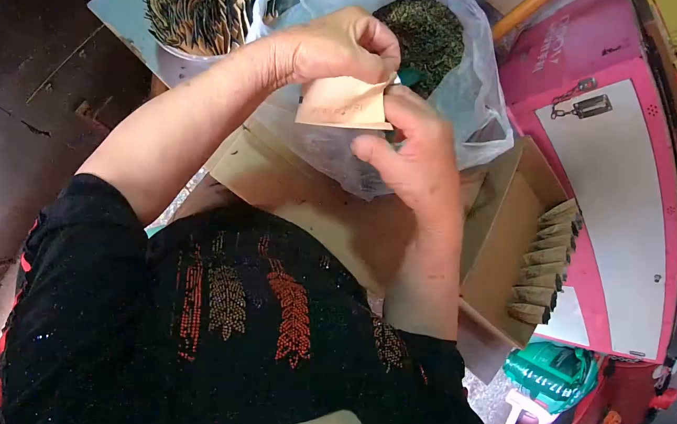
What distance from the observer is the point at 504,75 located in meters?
0.738

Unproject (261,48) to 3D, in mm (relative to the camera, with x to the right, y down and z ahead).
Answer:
(-56, -124, 218)

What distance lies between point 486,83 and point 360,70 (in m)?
0.258

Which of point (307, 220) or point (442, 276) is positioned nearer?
point (442, 276)

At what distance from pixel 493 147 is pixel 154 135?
14.72 inches

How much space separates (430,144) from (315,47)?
113 millimetres

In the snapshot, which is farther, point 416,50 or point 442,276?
point 416,50

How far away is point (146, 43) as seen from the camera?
0.346 m

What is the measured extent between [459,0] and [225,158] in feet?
1.311

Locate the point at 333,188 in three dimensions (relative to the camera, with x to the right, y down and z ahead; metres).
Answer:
(-0.007, -0.033, 0.452)

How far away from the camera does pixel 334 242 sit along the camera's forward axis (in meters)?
0.451

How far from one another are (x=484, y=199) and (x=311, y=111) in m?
0.404

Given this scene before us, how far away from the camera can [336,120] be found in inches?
11.10

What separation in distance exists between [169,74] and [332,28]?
11.00 inches

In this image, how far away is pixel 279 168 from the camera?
0.424 meters

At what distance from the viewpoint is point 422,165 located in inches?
9.60

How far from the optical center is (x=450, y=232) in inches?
10.93

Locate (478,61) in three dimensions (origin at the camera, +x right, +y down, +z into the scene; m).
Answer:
(0.197, -0.193, 0.370)

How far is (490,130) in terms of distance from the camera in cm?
45.0

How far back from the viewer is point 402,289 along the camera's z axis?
33.0 cm
